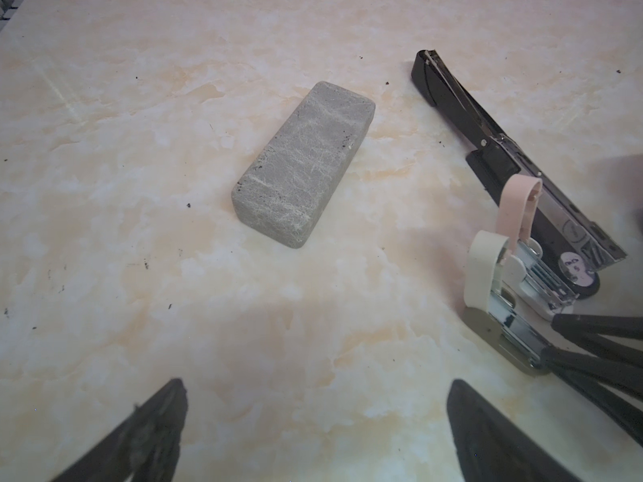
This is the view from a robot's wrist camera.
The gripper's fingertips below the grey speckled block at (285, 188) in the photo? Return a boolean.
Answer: true
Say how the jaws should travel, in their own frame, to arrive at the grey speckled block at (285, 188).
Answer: 20 mm left, 27 mm up, 146 mm forward
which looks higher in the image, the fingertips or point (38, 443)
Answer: the fingertips
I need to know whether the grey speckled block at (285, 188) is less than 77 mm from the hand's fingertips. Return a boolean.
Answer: false
